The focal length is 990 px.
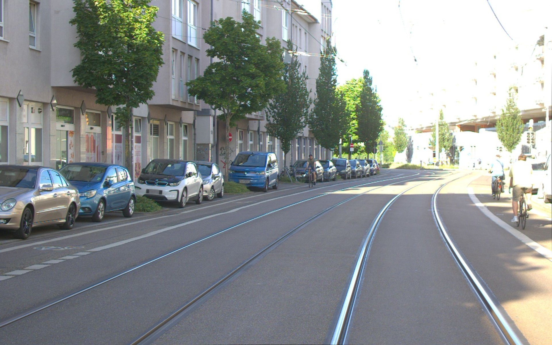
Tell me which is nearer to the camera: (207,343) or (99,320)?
(207,343)

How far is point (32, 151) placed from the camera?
2967 centimetres

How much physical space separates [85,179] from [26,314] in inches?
623

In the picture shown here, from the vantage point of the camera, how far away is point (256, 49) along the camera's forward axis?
4559cm

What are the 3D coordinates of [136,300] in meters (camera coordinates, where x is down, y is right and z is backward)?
(1.40, -1.49, -10.64)

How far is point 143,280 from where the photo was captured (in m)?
12.4

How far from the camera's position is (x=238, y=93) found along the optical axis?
44845mm

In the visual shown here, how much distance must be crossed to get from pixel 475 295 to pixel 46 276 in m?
5.48

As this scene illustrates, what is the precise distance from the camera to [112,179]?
2555 cm

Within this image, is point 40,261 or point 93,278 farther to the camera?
point 40,261

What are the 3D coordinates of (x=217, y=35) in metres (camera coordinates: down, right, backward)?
(-5.99, -2.57, -44.44)

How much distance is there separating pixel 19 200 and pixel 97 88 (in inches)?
590

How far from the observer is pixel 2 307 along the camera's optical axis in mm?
10119

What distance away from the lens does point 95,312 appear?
9.80 m

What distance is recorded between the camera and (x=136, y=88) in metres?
30.4

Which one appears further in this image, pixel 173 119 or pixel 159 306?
pixel 173 119

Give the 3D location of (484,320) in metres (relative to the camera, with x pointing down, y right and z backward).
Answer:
(1.43, 2.00, -9.35)

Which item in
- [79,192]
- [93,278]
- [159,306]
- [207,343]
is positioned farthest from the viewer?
[79,192]

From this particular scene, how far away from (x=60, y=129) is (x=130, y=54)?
4121 mm

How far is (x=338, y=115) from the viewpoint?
2853 inches

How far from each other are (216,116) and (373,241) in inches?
1393

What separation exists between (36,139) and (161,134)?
1289 centimetres

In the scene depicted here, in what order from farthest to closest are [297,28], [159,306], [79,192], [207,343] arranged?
[297,28], [79,192], [159,306], [207,343]
